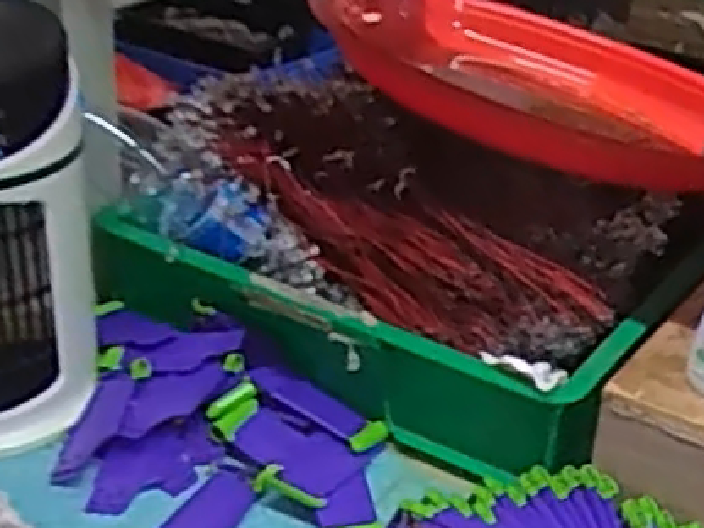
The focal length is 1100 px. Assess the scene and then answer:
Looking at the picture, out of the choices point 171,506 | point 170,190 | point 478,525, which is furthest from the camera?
point 170,190

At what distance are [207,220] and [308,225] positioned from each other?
0.229 feet

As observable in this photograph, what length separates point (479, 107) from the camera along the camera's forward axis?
30.87 inches

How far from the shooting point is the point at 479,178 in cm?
82.9

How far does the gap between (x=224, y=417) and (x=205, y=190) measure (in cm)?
16.3

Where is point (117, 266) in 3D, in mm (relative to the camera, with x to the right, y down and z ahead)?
(-155, 2, 766)

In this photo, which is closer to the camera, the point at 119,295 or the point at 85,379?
the point at 85,379

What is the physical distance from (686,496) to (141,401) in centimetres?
33.2

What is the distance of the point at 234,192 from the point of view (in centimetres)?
77.2

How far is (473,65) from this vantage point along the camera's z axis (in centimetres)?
101.7

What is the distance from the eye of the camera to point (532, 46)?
1051 mm

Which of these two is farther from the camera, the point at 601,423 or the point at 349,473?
the point at 349,473

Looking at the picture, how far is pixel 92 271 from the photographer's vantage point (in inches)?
30.52

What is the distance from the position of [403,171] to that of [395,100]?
0.07 metres

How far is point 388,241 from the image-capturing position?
730 millimetres

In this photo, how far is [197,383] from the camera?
2.326 feet

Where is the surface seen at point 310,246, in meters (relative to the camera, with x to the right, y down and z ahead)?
(-0.027, -0.012, 0.749)

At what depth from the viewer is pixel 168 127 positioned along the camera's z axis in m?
0.80

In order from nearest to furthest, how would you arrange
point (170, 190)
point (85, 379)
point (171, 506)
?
point (171, 506) → point (85, 379) → point (170, 190)

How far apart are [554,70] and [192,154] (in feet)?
1.31

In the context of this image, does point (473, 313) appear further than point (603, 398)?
Yes

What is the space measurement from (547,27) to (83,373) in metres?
0.58

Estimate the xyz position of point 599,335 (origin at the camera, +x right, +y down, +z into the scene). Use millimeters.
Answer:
(155, 45, 679)
